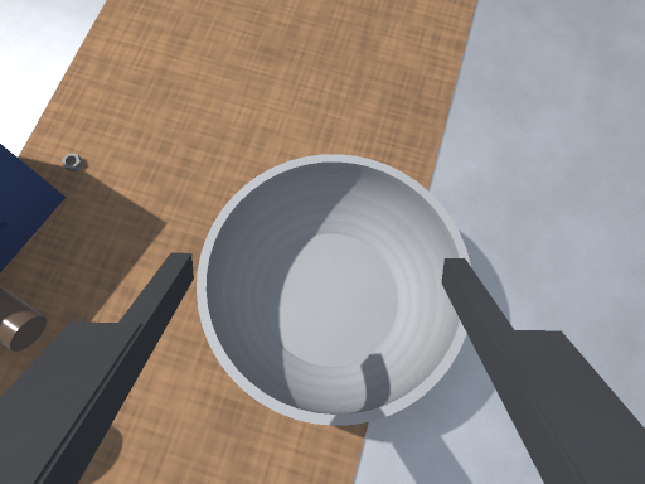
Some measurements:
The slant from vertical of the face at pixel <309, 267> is 90°.
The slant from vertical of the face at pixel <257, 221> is 25°.
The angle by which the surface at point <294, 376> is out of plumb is 44°.
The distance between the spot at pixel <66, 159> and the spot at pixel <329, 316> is 7 inches.
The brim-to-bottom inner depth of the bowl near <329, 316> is 2 inches.
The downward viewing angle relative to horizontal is 72°.
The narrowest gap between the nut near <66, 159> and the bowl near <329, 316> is 4 inches.
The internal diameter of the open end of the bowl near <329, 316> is 5 inches.
